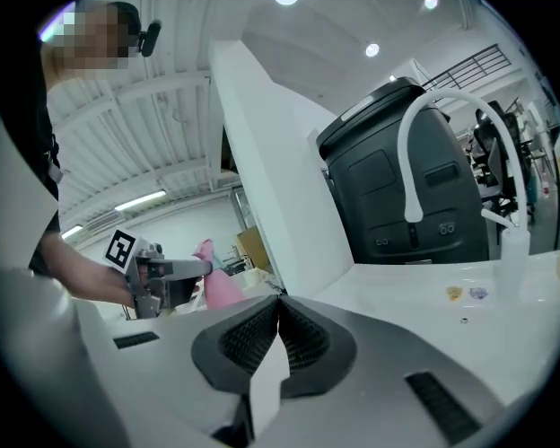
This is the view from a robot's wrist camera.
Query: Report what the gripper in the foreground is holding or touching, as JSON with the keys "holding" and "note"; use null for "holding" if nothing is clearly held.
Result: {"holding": null, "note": "No object is clearly held between the dark ridged fingertips."}
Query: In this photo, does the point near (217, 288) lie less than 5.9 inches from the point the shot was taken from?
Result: No.
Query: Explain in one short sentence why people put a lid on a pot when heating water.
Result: A lid traps heat and steam, so the water boils sooner.
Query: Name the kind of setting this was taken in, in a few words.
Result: A bright indoor workshop or lab-like space
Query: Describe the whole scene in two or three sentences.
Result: A fisheye view looks out from a gripper over a white surface, with a white curved faucet-like spout and a large dark grey case or panel on the right. On the left, a person in dark clothing holds another gripper device with a black-and-white square marker, next to something pink. Behind them is a bright room with a white beamed ceiling and ceiling lights.
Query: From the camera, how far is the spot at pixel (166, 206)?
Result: 117.4 inches.
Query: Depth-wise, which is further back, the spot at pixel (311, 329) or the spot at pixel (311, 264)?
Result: The spot at pixel (311, 264).
